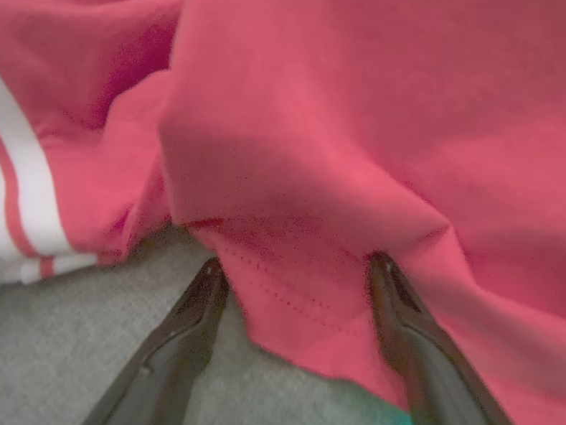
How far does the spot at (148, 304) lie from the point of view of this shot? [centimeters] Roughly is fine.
It's about 10 centimeters away.
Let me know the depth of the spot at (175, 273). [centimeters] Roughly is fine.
Looks like 10 centimeters.
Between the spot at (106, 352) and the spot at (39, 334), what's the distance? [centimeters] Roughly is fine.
About 2 centimeters.
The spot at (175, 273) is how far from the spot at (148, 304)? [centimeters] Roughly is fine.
1 centimeter
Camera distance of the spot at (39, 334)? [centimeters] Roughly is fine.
10 centimeters or so.
